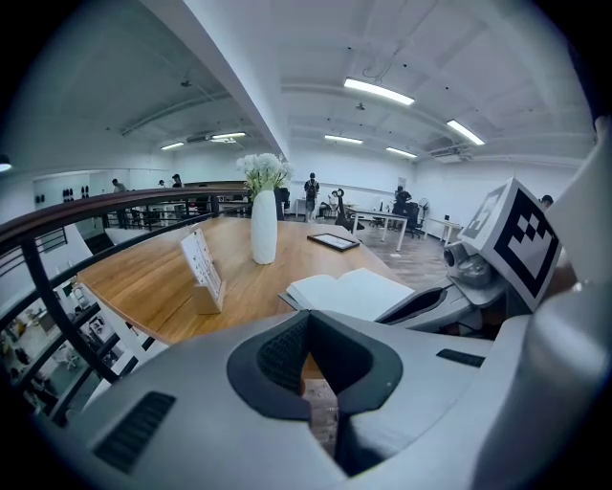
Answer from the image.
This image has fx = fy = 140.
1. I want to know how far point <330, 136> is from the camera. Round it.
Point <330, 136> sits about 4.4 metres away.
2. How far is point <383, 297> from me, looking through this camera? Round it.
It's about 0.3 metres away.
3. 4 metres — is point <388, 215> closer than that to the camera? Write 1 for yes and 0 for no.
1
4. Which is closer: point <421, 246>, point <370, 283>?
Should be point <370, 283>.
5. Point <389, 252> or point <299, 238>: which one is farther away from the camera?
Point <389, 252> is further.
